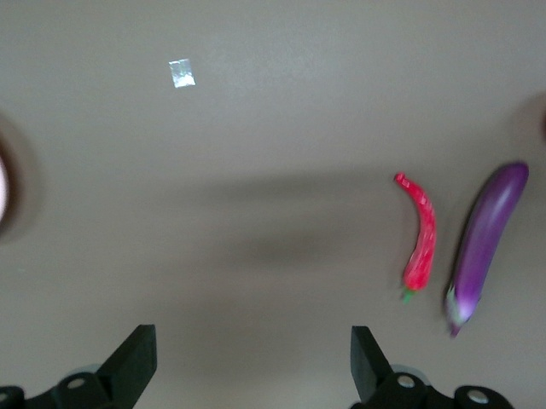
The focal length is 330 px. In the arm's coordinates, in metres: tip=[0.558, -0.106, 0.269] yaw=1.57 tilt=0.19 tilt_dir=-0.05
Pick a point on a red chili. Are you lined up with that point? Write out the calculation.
Red chili: pixel (420, 239)
Where the gripper would land: (269, 197)
Error right in the image ≈ 0.196 m
Error up in the image ≈ -0.056 m
Image right, in the arm's axes = (cos(yaw), sin(yaw)) = (cos(1.57), sin(1.57)) = (0.001, 1.000)
Image up, in the arm's axes = (-sin(yaw), cos(yaw)) = (-1.000, 0.001)
Move = error right × image right + error up × image up = 0.196 × (0.001, 1.000) + (-0.056) × (-1.000, 0.001) = (0.056, 0.196) m
Goal = tip + move = (0.558, -0.106) + (0.056, 0.196) = (0.614, 0.090) m
Length of the move = √(0.056² + 0.196²) = 0.204 m
Lined up (within 0.02 m)? 0.204 ≥ 0.02, so no
